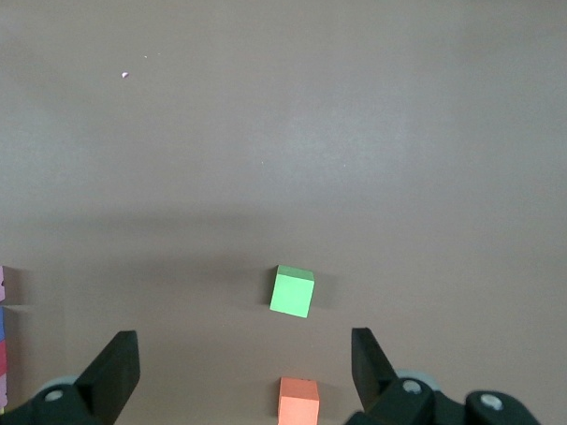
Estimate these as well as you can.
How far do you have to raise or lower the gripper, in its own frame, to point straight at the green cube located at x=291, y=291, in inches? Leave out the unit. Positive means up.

-5.0

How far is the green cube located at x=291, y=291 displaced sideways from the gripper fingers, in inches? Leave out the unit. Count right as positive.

1.9

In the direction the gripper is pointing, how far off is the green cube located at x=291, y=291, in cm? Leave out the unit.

39.1

